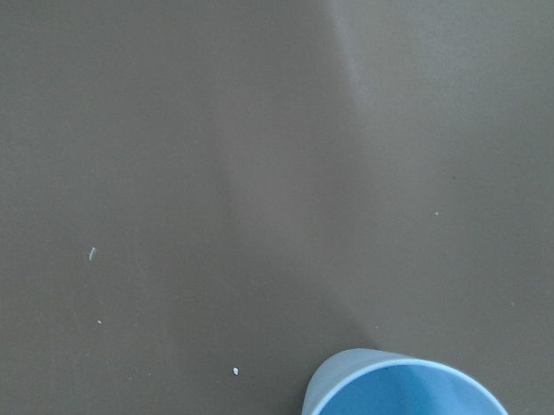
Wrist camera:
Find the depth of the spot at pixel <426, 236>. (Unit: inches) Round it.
9 in

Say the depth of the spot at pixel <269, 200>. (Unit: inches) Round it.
9 in

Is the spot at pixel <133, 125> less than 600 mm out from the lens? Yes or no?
yes

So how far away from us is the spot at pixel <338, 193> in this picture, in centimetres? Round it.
23 cm

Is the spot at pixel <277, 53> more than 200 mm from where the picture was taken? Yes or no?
yes

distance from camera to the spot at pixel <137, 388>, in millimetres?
215 mm

